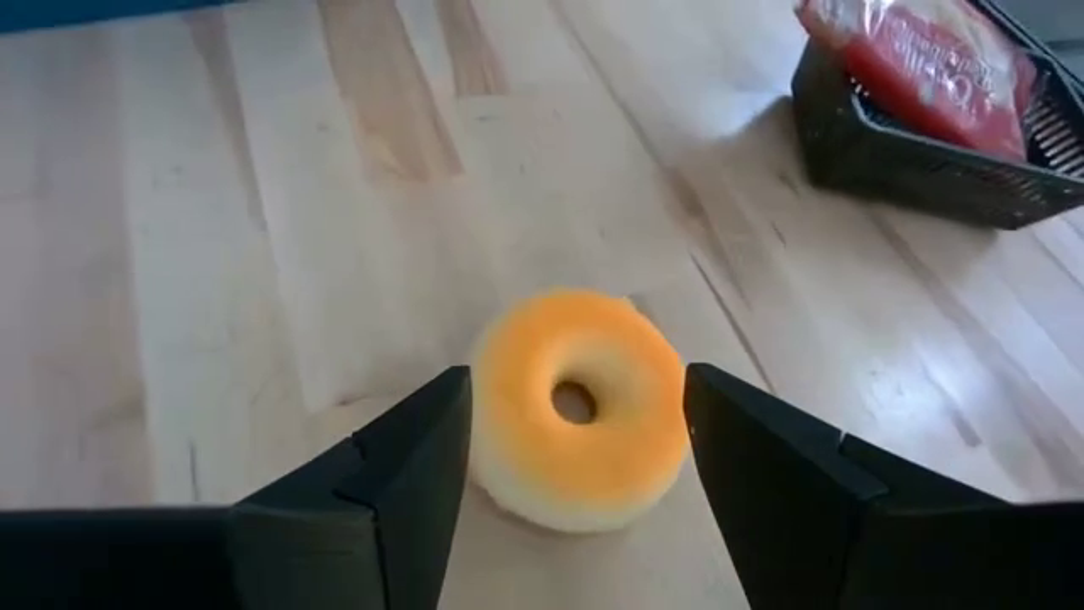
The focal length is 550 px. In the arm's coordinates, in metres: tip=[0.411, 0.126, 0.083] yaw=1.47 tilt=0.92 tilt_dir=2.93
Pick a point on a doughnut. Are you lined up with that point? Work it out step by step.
Doughnut: at (578, 475)
Going straight down, the gripper lands at: (543, 479)
Offset right in the image ~ 0.010 m
Offset up in the image ~ 0.002 m
Image right, in the arm's axes = (cos(yaw), sin(yaw)) = (cos(1.47), sin(1.47)) = (0.101, 0.995)
Image up, in the arm's axes = (-sin(yaw), cos(yaw)) = (-0.995, 0.101)
Move = offset right * image right + offset up * image up = 0.010 * (0.101, 0.995) + 0.002 * (-0.995, 0.101) = (-0.001, 0.010) m
New position = tip + move = (0.411, 0.126) + (-0.001, 0.010) = (0.410, 0.136) m
Length of the move = sqrt((-0.001)**2 + 0.010**2) = 0.010 m
Lined up (within 0.02 m)? 0.010 < 0.02, so yes
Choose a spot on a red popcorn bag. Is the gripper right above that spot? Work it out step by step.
Red popcorn bag: at (945, 75)
Going straight down, the gripper lands at: (543, 479)
Offset right in the image ~ 0.199 m
Offset up in the image ~ 0.200 m
Image right, in the arm's axes = (cos(yaw), sin(yaw)) = (cos(1.47), sin(1.47)) = (0.101, 0.995)
Image up, in the arm's axes = (-sin(yaw), cos(yaw)) = (-0.995, 0.101)
Move = offset right * image right + offset up * image up = 0.199 * (0.101, 0.995) + 0.200 * (-0.995, 0.101) = (-0.179, 0.218) m
New position = tip + move = (0.411, 0.126) + (-0.179, 0.218) = (0.232, 0.344) m
Length of the move = sqrt((-0.179)**2 + 0.218**2) = 0.282 m
Lined up (within 0.02 m)? 0.282 >= 0.02, so no
